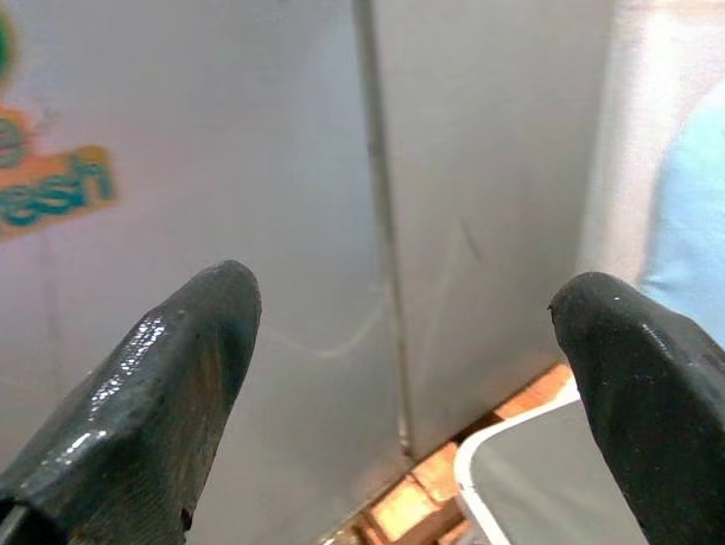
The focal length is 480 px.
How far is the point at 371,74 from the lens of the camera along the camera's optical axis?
45.9 cm

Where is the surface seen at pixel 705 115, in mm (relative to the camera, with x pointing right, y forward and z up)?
(364, 503, 166)

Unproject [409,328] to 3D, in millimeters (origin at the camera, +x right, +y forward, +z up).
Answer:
(62, 640, -74)

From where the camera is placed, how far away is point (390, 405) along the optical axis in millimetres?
728

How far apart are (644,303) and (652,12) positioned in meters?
0.728

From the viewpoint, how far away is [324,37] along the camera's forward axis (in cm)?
43.7

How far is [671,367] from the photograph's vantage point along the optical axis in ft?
0.219

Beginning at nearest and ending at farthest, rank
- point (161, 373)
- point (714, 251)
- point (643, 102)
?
point (161, 373)
point (714, 251)
point (643, 102)

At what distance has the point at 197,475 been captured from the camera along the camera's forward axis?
0.243ft

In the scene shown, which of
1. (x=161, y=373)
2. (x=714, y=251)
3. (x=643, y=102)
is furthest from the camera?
(x=643, y=102)

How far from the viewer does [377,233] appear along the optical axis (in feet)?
1.827

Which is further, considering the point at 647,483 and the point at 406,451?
the point at 406,451

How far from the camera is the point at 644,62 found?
2.143ft

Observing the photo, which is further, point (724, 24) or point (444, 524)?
point (444, 524)

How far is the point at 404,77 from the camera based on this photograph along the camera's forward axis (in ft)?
1.574

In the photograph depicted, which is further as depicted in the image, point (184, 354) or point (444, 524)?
point (444, 524)

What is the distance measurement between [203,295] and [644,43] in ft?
2.511

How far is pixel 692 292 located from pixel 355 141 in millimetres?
378

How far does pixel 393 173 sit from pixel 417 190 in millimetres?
43

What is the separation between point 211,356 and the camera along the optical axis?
0.247 ft

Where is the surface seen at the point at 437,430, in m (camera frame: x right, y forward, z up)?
(0.121, 0.786, -0.257)

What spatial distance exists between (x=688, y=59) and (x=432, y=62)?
1.215ft
